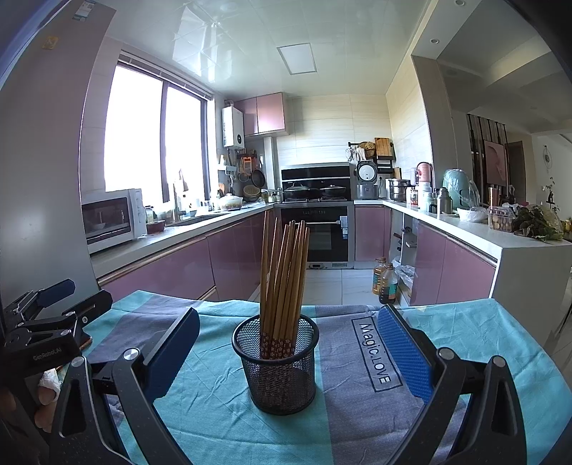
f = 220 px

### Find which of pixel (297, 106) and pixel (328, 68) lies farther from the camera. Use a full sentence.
As for pixel (297, 106) and pixel (328, 68), the farther away is pixel (297, 106).

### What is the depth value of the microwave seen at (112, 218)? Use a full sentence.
Looking through the camera, the microwave seen at (112, 218) is about 73 cm away.

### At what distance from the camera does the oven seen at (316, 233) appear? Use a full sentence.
The oven seen at (316, 233) sits 244 cm from the camera.

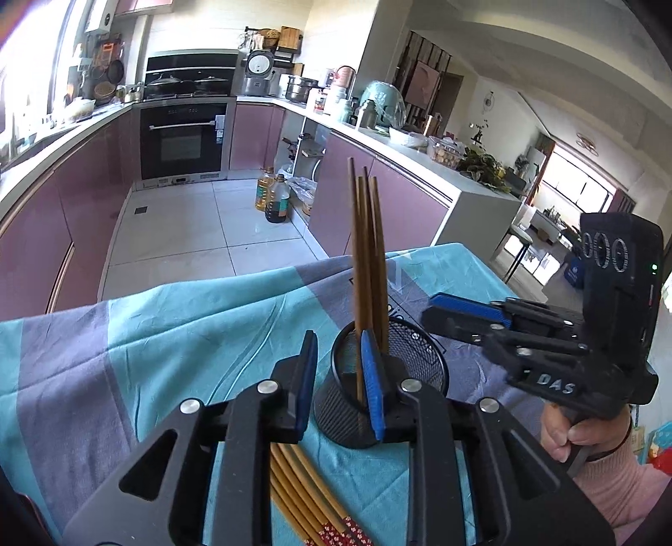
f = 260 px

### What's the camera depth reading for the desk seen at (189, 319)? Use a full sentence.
By my estimate, the desk seen at (189, 319) is 24 cm from the camera.

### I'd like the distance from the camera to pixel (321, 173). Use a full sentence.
Pixel (321, 173) lies at roughly 136 cm from the camera.

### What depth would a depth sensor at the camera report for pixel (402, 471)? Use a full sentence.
Looking through the camera, pixel (402, 471) is about 18 cm away.

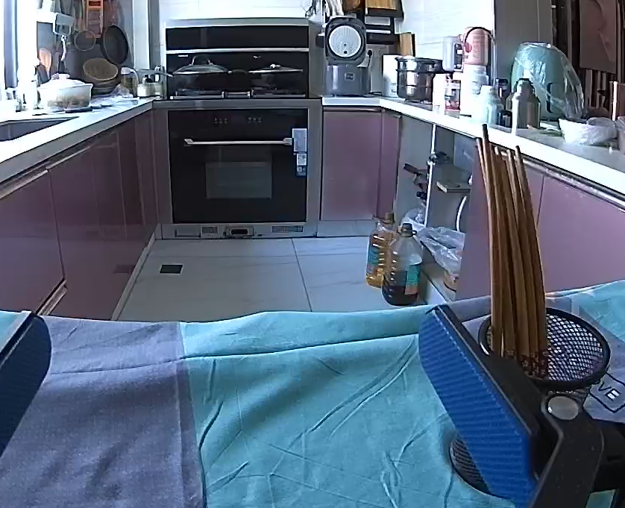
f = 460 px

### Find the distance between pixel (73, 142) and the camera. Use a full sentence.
Relative to the camera, pixel (73, 142) sits at a depth of 113 cm.

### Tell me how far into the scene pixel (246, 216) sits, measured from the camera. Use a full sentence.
Pixel (246, 216) appears at a camera distance of 252 cm.

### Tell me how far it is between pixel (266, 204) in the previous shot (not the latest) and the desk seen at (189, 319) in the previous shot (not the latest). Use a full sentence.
The estimated distance from the desk seen at (189, 319) in the previous shot (not the latest) to pixel (266, 204) in the previous shot (not the latest) is 163 cm.

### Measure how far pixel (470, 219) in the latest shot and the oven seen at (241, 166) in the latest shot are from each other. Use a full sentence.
The direct distance between pixel (470, 219) in the latest shot and the oven seen at (241, 166) in the latest shot works out to 132 cm.

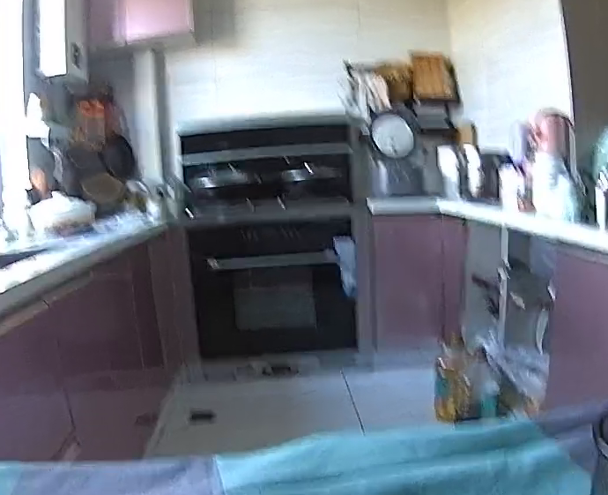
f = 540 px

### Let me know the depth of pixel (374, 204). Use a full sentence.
Along the camera's viewing axis, pixel (374, 204) is 241 cm out.

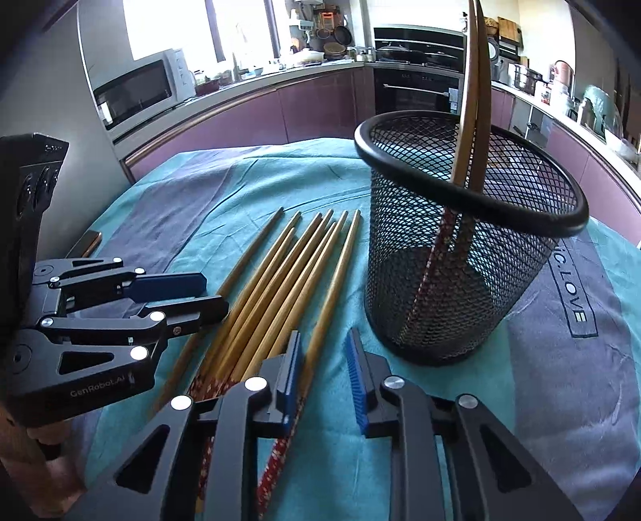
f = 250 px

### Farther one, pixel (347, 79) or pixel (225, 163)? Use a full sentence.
From the camera's viewpoint, the farther of pixel (347, 79) and pixel (225, 163) is pixel (347, 79).

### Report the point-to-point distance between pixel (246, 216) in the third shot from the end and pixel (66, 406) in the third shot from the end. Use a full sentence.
The distance from pixel (246, 216) in the third shot from the end to pixel (66, 406) in the third shot from the end is 226 cm.

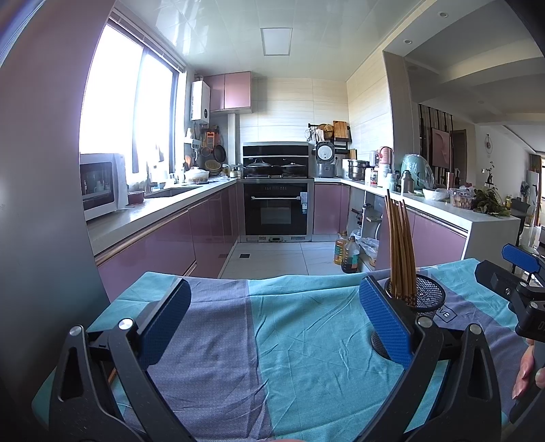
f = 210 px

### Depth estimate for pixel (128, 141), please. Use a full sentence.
Along the camera's viewing axis, pixel (128, 141) is 129 cm out.

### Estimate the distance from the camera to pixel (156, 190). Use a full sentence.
By my estimate, pixel (156, 190) is 144 cm from the camera.

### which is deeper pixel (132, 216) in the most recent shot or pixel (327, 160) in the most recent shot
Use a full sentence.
Comparing pixel (132, 216) in the most recent shot with pixel (327, 160) in the most recent shot, the object at greater depth is pixel (327, 160) in the most recent shot.

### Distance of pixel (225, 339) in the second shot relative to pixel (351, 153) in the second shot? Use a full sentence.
Taking depth into account, pixel (351, 153) in the second shot and pixel (225, 339) in the second shot are 106 cm apart.

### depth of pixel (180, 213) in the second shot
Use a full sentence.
The z-distance from the camera to pixel (180, 213) in the second shot is 158 cm.

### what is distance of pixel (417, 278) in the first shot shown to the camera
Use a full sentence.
Pixel (417, 278) in the first shot shown sits 125 cm from the camera.

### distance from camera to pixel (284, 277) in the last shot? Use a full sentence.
The z-distance from the camera to pixel (284, 277) in the last shot is 42 cm.

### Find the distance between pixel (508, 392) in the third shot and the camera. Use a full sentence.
The depth at pixel (508, 392) in the third shot is 9 cm.

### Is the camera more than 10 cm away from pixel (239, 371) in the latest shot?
yes

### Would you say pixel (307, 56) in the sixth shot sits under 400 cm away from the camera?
yes

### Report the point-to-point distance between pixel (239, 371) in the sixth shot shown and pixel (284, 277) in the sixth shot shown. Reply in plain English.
Straight-line distance, pixel (239, 371) in the sixth shot shown to pixel (284, 277) in the sixth shot shown: 23 cm.

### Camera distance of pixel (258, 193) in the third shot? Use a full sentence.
The z-distance from the camera to pixel (258, 193) in the third shot is 247 cm.

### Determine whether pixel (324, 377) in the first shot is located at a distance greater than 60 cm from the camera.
no

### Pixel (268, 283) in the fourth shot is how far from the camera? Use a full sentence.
Relative to the camera, pixel (268, 283) in the fourth shot sits at a depth of 244 cm.

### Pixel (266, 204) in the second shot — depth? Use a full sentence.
The camera sees pixel (266, 204) in the second shot at a depth of 174 cm.

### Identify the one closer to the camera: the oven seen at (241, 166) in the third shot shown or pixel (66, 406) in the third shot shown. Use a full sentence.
The oven seen at (241, 166) in the third shot shown and pixel (66, 406) in the third shot shown differ in depth, and the closer of them is pixel (66, 406) in the third shot shown.

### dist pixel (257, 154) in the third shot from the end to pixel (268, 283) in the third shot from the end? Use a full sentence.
Measured point to point, pixel (257, 154) in the third shot from the end and pixel (268, 283) in the third shot from the end are 67 cm apart.

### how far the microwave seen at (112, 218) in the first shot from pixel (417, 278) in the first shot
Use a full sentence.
Between the microwave seen at (112, 218) in the first shot and pixel (417, 278) in the first shot, the distance is 172 cm.

